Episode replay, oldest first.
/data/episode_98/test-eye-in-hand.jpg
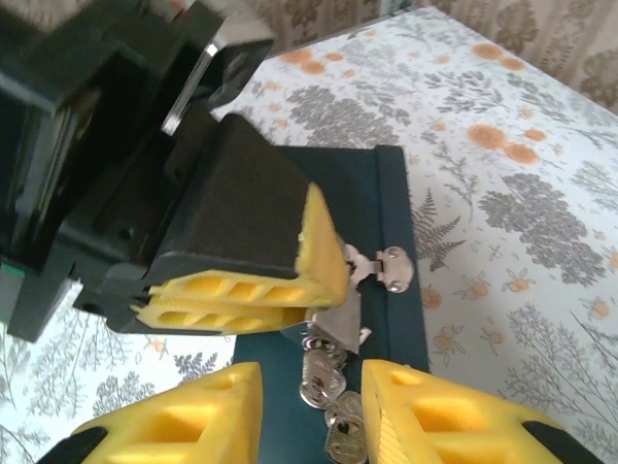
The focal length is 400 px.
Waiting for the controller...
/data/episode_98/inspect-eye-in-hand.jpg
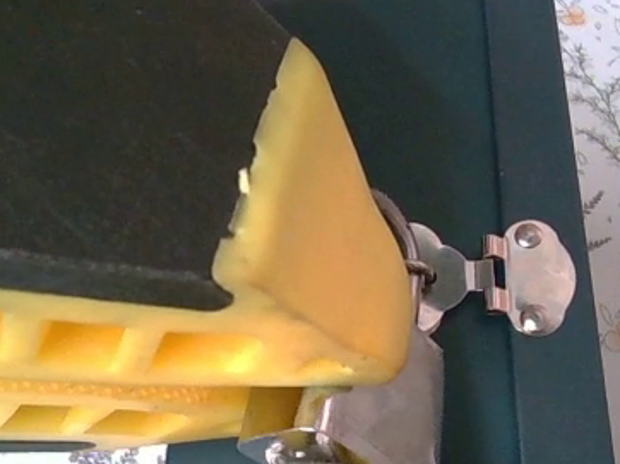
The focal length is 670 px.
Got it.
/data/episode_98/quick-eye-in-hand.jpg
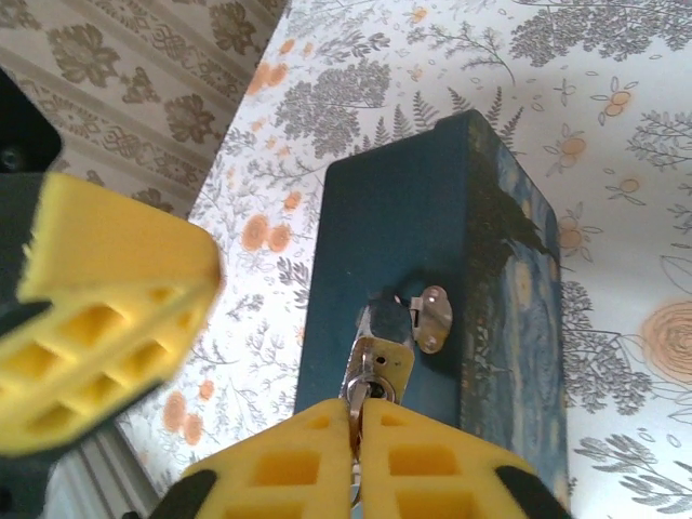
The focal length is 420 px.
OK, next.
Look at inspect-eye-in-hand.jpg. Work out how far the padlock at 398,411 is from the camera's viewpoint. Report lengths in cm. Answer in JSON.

{"estimate_cm": 9.0}

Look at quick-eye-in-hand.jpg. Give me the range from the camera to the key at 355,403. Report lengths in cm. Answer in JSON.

{"estimate_cm": 8.7}

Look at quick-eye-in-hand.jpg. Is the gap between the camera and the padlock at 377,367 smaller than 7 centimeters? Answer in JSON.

{"estimate": false}

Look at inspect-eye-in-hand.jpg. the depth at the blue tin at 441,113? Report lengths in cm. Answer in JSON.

{"estimate_cm": 14.9}

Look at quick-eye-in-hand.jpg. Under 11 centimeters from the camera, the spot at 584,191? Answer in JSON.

{"estimate": false}

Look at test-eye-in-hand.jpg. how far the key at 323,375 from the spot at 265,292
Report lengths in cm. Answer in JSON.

{"estimate_cm": 4.2}

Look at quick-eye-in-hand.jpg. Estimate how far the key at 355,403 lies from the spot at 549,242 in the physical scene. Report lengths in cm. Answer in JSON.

{"estimate_cm": 18.2}

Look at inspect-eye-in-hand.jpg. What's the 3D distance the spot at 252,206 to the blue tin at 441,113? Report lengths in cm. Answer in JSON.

{"estimate_cm": 9.6}

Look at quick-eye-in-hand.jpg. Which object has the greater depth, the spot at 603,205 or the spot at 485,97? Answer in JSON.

{"estimate": "spot at 485,97"}

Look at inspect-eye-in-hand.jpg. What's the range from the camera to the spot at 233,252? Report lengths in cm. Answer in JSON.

{"estimate_cm": 5.8}

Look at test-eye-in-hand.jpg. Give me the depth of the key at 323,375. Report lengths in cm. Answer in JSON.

{"estimate_cm": 13.7}

